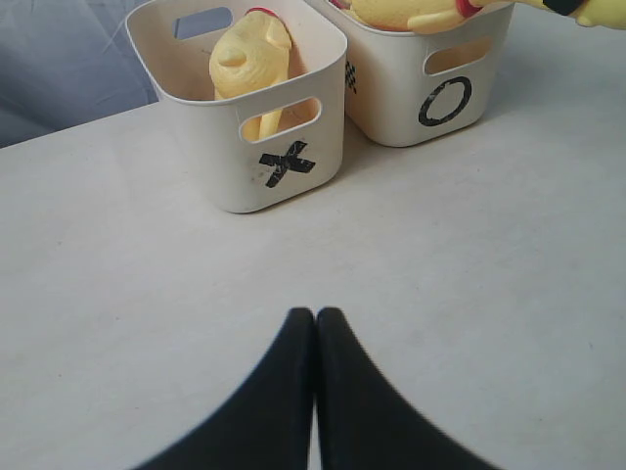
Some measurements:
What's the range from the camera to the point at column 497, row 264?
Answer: From where the picture was taken, the point at column 497, row 264 is about 432 mm away.
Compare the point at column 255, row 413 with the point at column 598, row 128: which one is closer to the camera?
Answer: Checking the point at column 255, row 413 against the point at column 598, row 128, the one with less depth is the point at column 255, row 413.
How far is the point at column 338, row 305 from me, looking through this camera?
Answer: From the viewpoint of this photo, the point at column 338, row 305 is 415 mm away.
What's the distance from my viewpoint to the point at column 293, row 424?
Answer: The point at column 293, row 424 lies at roughly 69 mm from the camera.
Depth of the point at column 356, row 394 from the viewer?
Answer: Relative to the camera, the point at column 356, row 394 sits at a depth of 78 mm.
